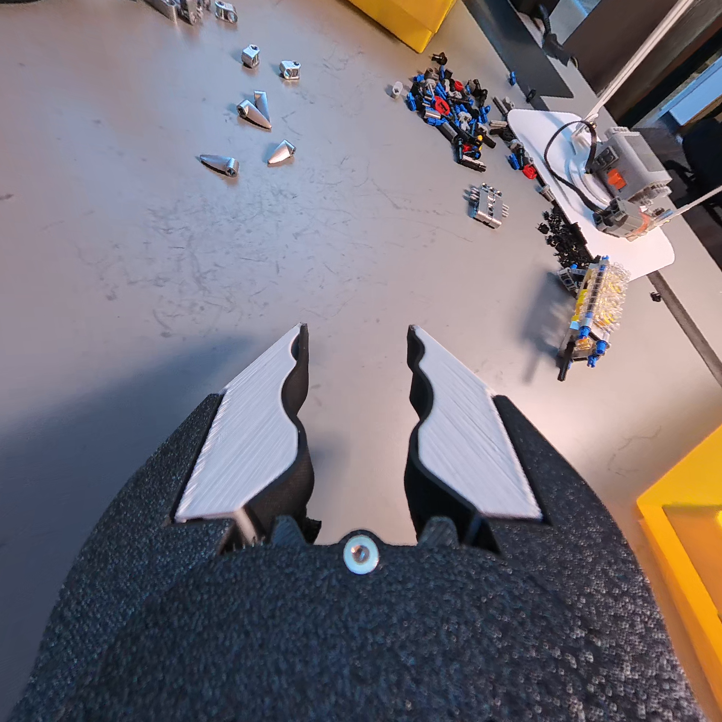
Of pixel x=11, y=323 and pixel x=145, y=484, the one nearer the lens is pixel x=145, y=484.
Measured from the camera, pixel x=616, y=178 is 319 mm away.
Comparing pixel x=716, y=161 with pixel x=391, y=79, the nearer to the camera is pixel x=391, y=79.
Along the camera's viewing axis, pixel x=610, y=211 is 307 mm out.
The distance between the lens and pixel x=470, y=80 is 320 mm.
